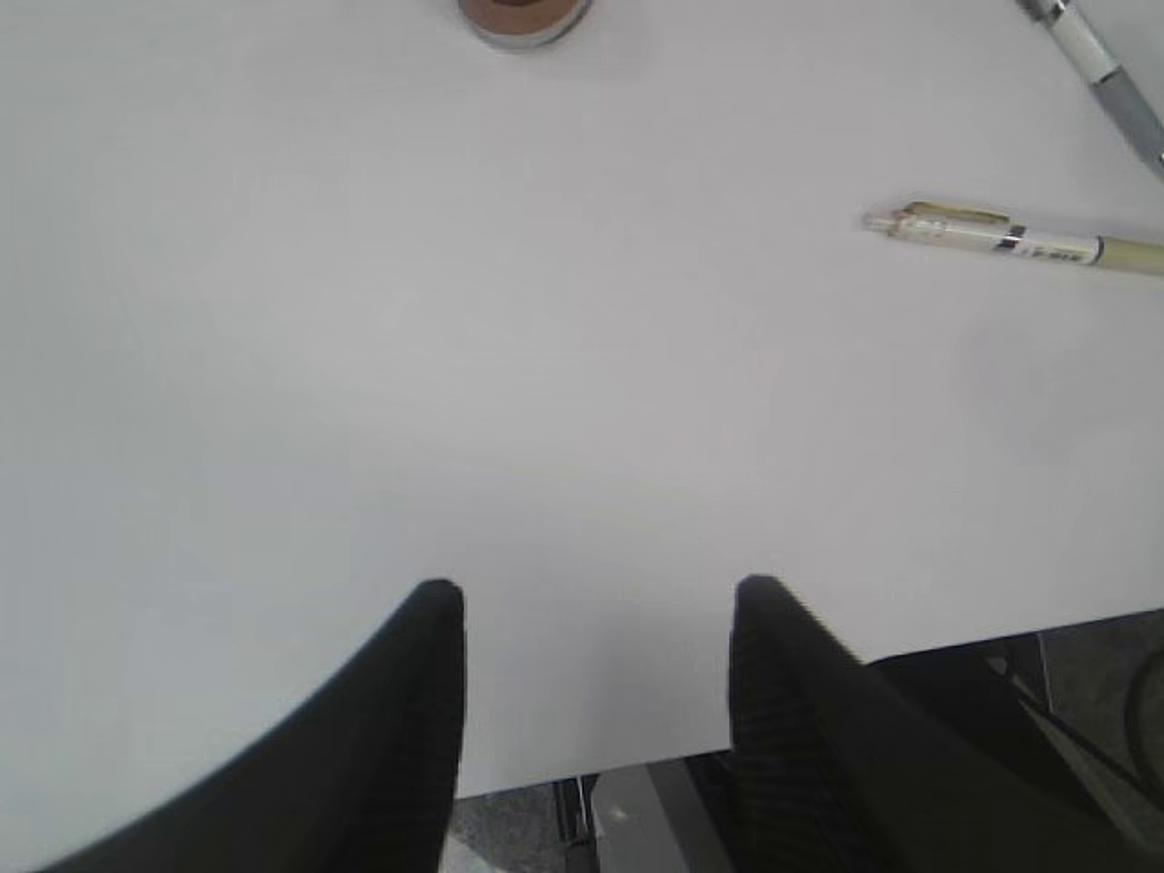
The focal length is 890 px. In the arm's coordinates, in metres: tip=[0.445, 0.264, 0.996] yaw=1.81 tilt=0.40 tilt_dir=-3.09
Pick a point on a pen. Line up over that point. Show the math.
Pen: at (1073, 31)
Where the gripper would land: (545, 505)
Error right in the picture ~ 0.214 m
Error up in the picture ~ 0.193 m
Picture right, in the arm's axes = (cos(yaw), sin(yaw)) = (cos(1.81), sin(1.81)) = (-0.237, 0.972)
Picture up, in the arm's axes = (-sin(yaw), cos(yaw)) = (-0.972, -0.237)
Move = error right * picture right + error up * picture up = 0.214 * (-0.237, 0.972) + 0.193 * (-0.972, -0.237) = (-0.238, 0.162) m
Goal = tip + move = (0.445, 0.264) + (-0.238, 0.162) = (0.207, 0.426) m
Distance to move = sqrt((-0.238)**2 + 0.162**2) = 0.288 m
Lined up before the move (within 0.02 m)? 0.288 >= 0.02, so no
